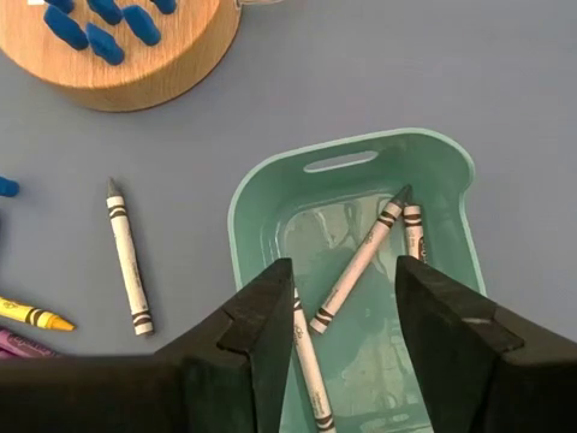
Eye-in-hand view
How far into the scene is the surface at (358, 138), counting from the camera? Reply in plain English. The depth is 16.6 cm.
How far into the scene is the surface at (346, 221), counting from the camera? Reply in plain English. The depth is 21.6 cm.
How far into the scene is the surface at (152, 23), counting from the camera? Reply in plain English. The depth is 19.7 cm.
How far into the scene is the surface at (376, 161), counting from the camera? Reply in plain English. The depth is 18.7 cm.
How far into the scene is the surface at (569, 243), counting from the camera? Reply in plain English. The depth is 20.5 cm.
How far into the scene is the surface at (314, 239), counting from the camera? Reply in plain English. The depth is 21.7 cm.
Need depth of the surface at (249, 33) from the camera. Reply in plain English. Somewhere near 24.0 cm.
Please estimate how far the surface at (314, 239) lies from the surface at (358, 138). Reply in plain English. About 7.0 cm apart.
